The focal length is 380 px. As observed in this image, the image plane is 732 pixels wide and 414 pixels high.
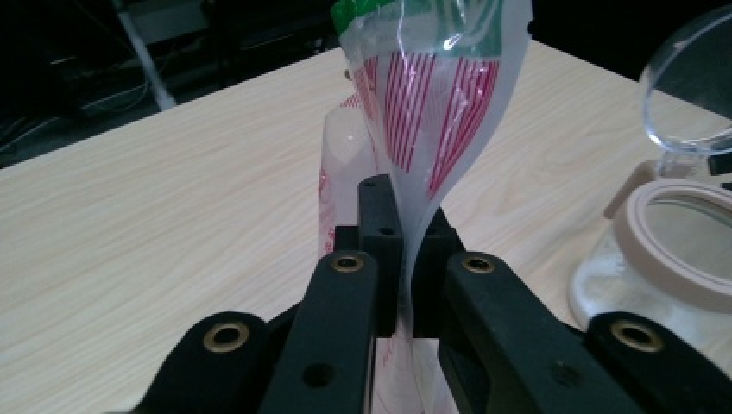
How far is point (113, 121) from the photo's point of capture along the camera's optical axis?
1.528m

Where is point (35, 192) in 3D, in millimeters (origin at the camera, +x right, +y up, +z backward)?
(-328, 15, -369)

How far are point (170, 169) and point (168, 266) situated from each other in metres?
0.124

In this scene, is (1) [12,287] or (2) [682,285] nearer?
(2) [682,285]

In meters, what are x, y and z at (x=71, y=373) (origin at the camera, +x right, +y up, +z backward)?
(-0.198, -0.112, -0.250)

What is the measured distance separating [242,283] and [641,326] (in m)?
0.274

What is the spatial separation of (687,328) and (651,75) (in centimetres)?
14.4

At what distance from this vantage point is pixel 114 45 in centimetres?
157.6

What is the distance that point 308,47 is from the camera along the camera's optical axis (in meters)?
1.185

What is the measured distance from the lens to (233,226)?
331 mm

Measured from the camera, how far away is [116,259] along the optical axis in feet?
1.019

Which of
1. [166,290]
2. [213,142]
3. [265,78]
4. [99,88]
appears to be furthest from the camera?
[99,88]

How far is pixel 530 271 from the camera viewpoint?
11.46 inches

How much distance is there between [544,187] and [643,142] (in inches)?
5.48

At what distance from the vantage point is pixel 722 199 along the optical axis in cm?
21.5

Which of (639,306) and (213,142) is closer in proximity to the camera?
(639,306)

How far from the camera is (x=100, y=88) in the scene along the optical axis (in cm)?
170.7
